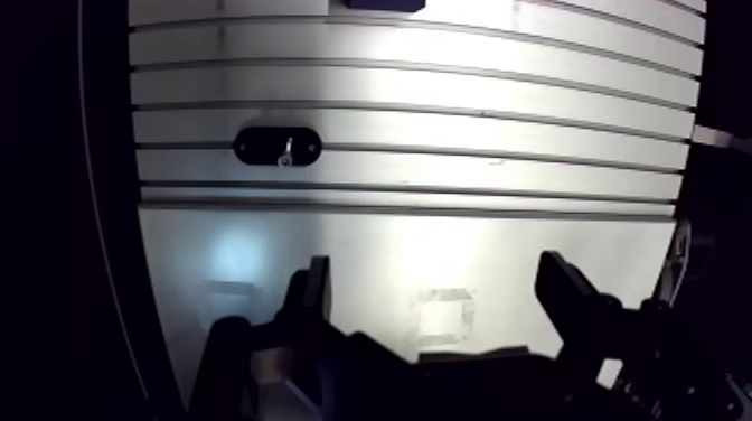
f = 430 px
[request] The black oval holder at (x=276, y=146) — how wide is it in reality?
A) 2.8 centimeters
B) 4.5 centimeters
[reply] B
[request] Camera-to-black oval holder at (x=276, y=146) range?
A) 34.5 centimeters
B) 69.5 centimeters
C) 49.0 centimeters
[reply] C
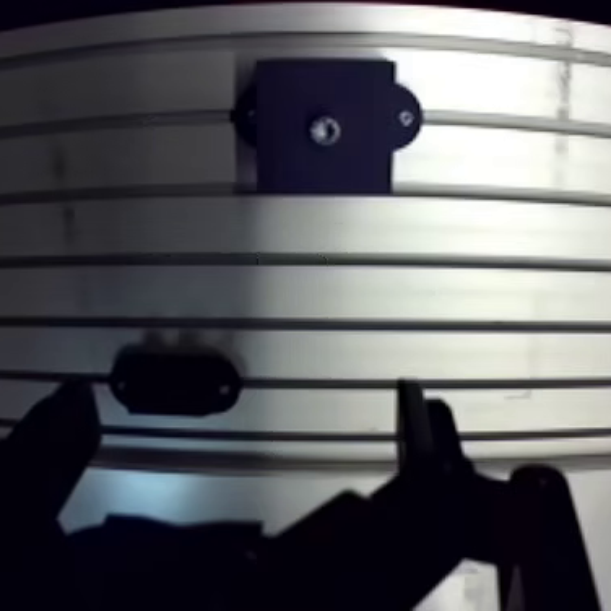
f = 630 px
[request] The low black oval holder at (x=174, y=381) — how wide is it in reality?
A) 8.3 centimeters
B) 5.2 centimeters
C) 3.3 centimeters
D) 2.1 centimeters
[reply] B
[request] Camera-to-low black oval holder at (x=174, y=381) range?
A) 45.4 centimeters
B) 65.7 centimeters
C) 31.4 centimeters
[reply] A
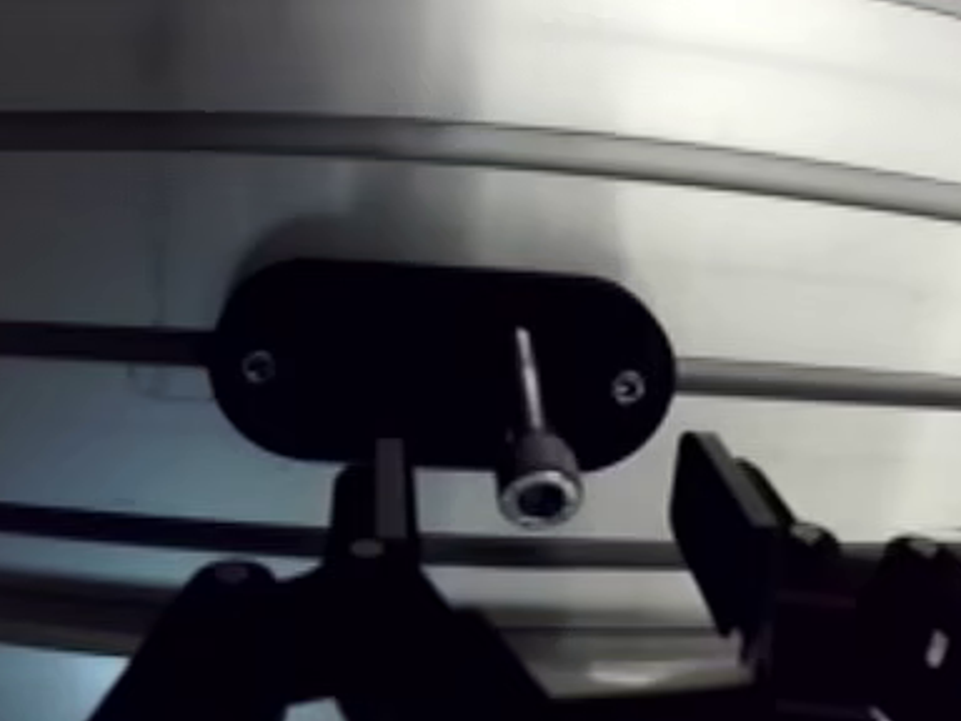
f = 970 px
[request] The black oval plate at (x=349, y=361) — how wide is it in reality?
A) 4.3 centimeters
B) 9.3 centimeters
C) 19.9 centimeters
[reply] A
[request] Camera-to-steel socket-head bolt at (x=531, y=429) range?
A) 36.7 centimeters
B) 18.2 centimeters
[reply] B
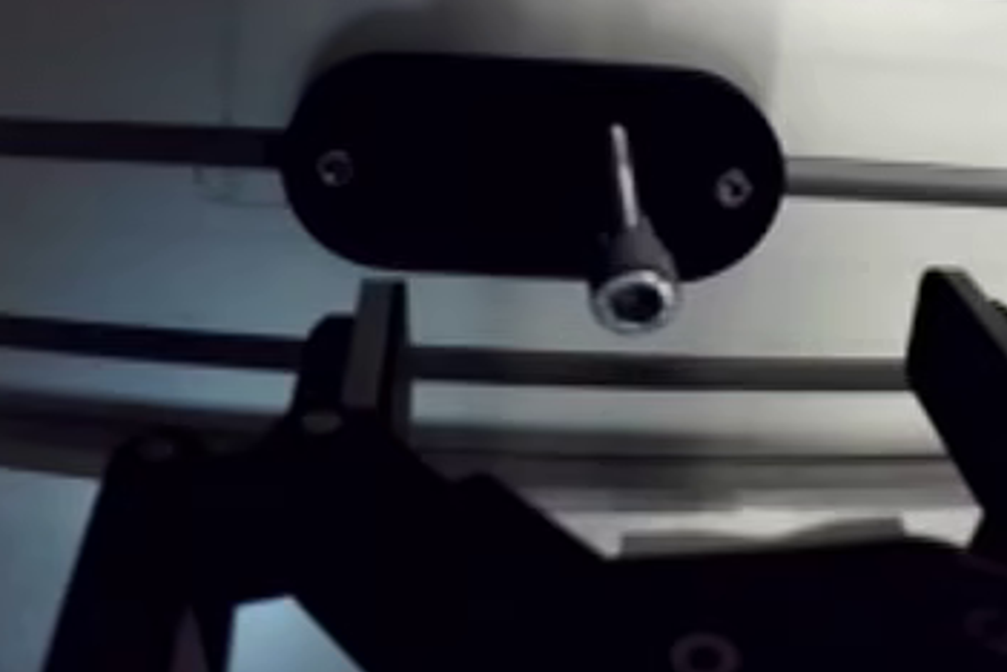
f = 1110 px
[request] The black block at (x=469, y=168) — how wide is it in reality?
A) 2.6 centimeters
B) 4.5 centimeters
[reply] B
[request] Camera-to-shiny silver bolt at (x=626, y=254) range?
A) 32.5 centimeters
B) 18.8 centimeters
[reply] B
